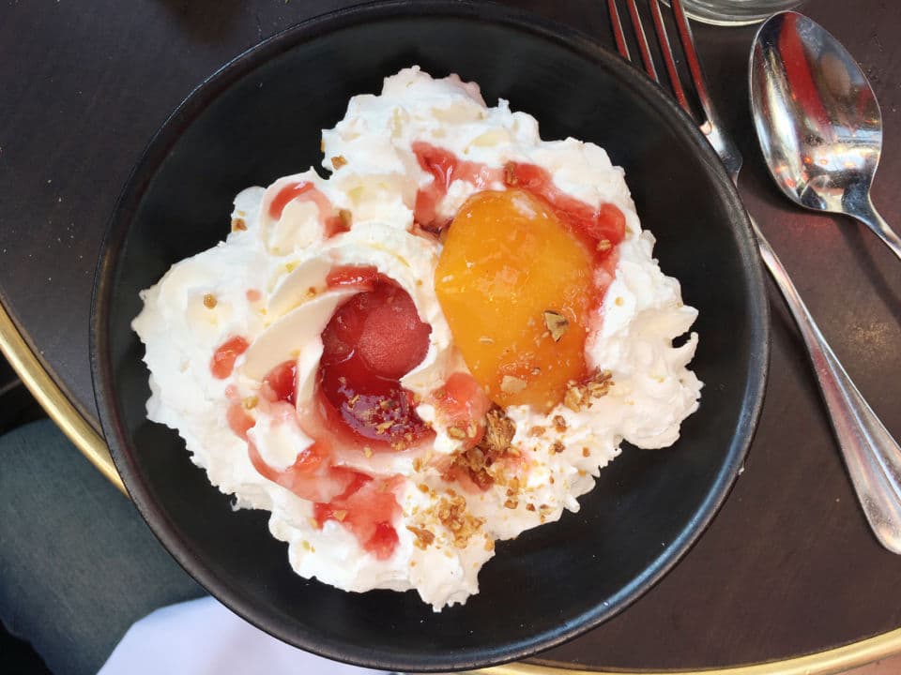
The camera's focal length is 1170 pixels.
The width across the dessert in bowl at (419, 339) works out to 145 mm.
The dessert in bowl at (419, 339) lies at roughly 337 mm from the camera.
